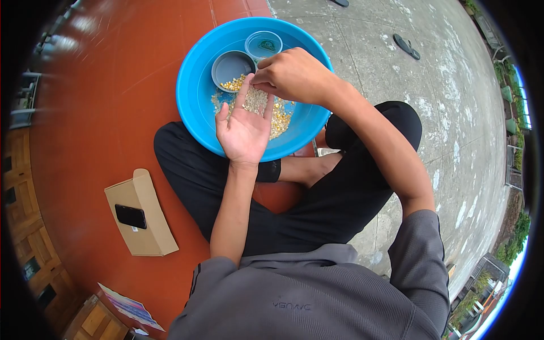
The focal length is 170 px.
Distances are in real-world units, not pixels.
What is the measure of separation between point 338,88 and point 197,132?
31.0 cm

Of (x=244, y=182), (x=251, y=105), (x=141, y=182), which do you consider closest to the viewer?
(x=251, y=105)

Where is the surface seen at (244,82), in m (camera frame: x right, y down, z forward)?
(-0.049, -0.175, 0.301)

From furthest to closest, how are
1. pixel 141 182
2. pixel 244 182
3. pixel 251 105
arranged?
pixel 141 182, pixel 244 182, pixel 251 105

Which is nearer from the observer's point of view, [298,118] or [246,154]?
[246,154]

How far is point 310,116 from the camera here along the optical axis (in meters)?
0.424

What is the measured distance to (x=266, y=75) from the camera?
0.731 feet

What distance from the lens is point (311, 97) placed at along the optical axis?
23.8cm

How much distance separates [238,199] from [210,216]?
0.128 meters

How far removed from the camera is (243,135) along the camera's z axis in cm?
33.1

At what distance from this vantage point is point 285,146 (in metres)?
0.391

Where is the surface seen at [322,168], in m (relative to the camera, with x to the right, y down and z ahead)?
(0.149, -0.016, 0.482)

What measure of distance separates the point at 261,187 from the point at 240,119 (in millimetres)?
273

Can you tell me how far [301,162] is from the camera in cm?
48.1

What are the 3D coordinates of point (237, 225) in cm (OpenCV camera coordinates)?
(-7.2, 11.2, 36.5)

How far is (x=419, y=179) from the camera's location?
8.44 inches

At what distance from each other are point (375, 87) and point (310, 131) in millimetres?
715

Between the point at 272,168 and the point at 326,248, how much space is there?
250 mm

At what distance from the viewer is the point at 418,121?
10.00 inches

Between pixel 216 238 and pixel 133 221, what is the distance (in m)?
0.379

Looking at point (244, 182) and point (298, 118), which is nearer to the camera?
point (244, 182)

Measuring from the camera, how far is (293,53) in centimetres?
20.9
